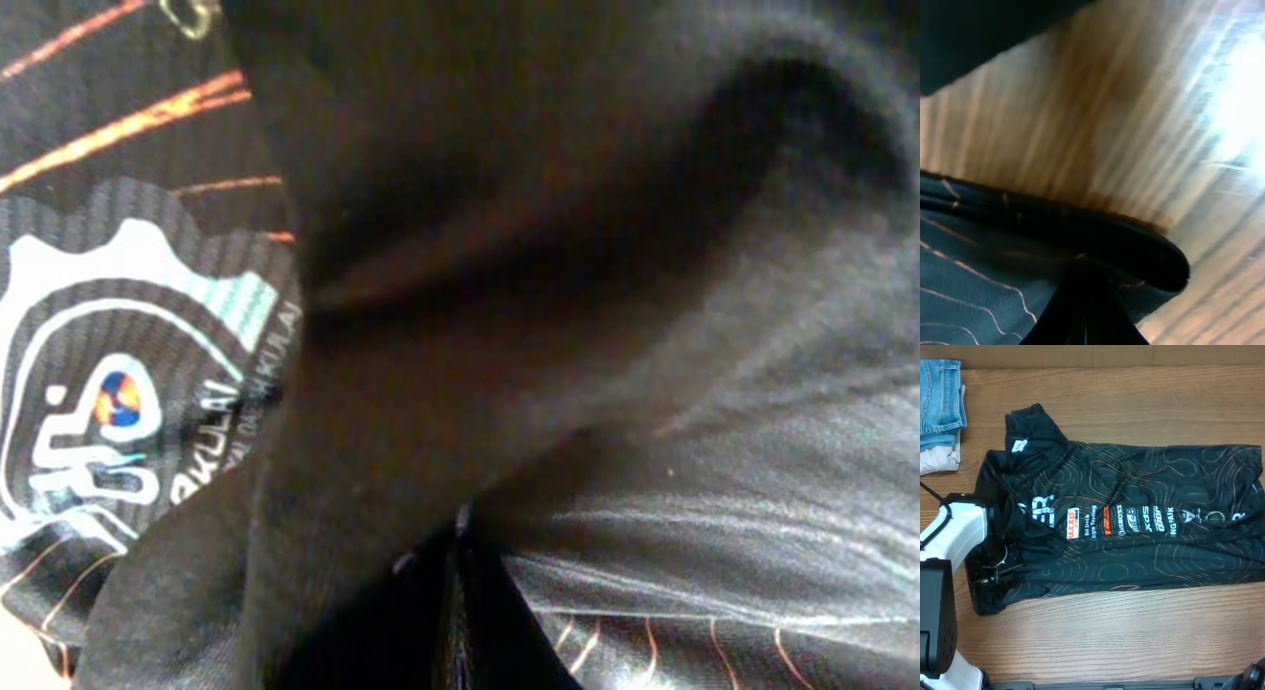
From the hand camera's perspective, the rolled hem at pixel (x=1127, y=250) is offset from the gripper centerline by 0.016 m up.
The left/right displacement of the rolled hem at pixel (x=1127, y=250) relative to the tool tip is 0.012 m right.
